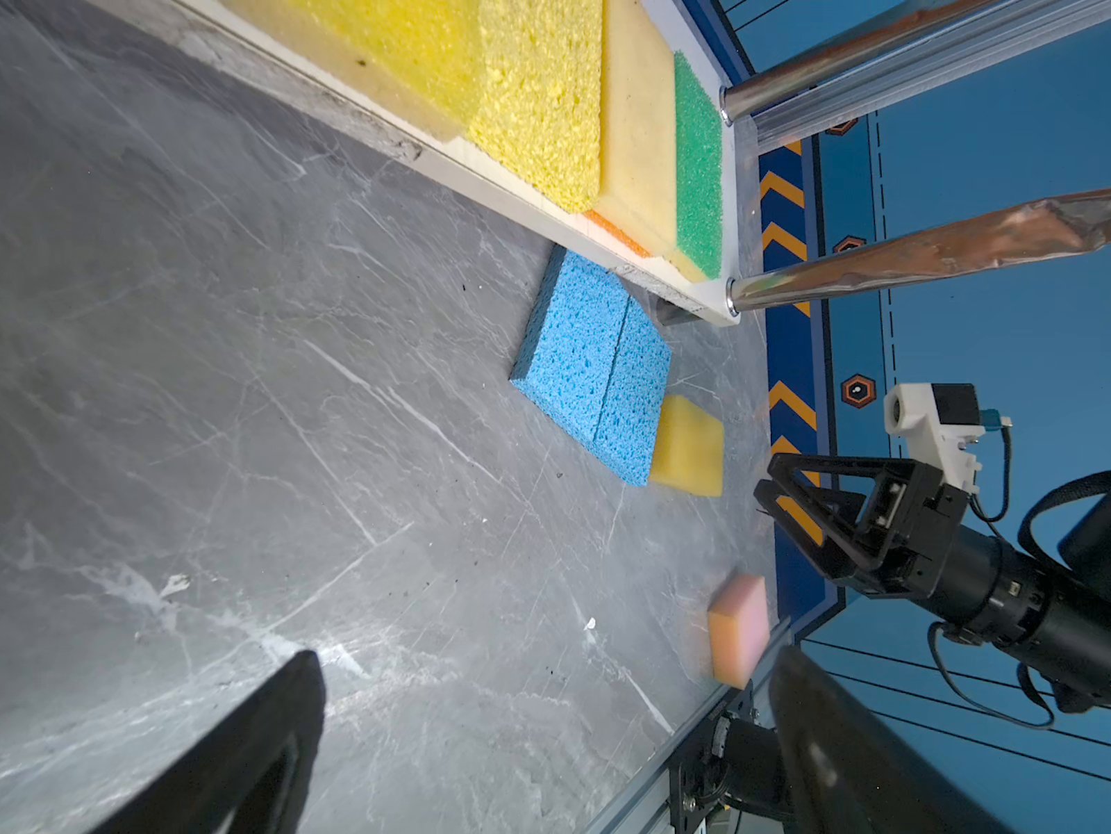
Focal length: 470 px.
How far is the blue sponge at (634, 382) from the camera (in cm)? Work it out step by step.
Real size ≈ 12.6 cm
Endpoints: (615, 471), (648, 317)
Apparent size = √((648 − 615)² + (471 − 317)²) = 157 px
Depth = focal length × real size / apparent size = 470 × 12.6 / 157 = 37.7 cm
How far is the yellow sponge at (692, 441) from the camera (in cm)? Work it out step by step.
Real size ≈ 7.4 cm
Endpoints: (684, 491), (698, 407)
Apparent size = √((698 − 684)² + (491 − 407)²) = 85 px
Depth = focal length × real size / apparent size = 470 × 7.4 / 85 = 40.9 cm
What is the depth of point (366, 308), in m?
0.212
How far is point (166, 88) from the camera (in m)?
0.160
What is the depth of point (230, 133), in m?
0.174
